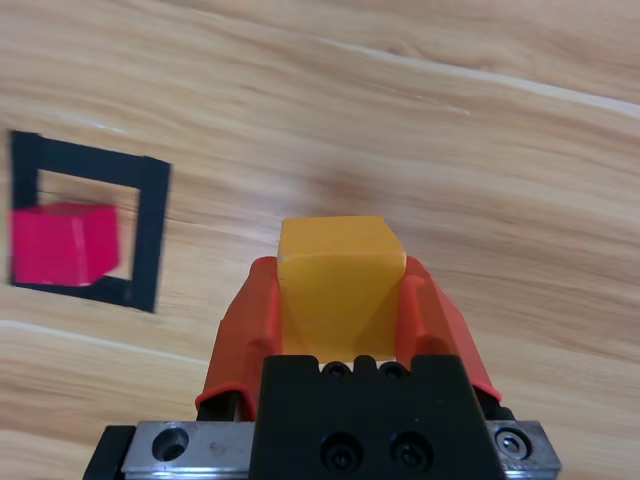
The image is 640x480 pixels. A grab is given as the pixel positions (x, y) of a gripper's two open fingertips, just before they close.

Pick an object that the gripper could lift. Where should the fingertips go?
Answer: [[78, 178], [82, 293]]

